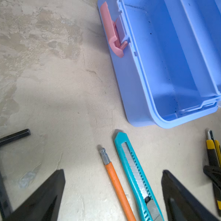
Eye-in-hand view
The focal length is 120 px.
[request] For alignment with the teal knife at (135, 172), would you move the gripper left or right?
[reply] Right.
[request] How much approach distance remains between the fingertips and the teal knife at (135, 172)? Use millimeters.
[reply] About 65 mm.
